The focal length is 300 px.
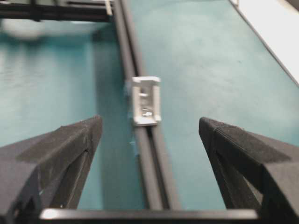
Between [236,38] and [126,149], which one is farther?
[236,38]

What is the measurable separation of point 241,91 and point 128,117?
13.6cm

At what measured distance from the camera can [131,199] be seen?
0.224 metres

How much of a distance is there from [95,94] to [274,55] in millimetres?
247

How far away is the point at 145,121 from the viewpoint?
23.1 cm

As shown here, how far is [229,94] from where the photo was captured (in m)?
0.327

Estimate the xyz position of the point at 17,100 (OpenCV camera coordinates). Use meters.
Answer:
(-0.122, -0.009, 0.286)

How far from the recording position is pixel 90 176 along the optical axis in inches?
9.25

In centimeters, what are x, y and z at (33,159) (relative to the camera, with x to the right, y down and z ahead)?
(-3.8, 1.7, 10.1)

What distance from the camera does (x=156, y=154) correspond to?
0.217m

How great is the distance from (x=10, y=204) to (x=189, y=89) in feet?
0.846

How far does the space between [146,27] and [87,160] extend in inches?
12.07

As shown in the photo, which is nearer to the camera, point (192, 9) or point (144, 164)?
point (144, 164)

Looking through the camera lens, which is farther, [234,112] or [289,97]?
[289,97]

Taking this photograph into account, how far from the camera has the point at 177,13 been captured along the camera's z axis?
45.2cm

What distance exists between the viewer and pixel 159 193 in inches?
7.54

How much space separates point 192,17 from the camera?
447 millimetres
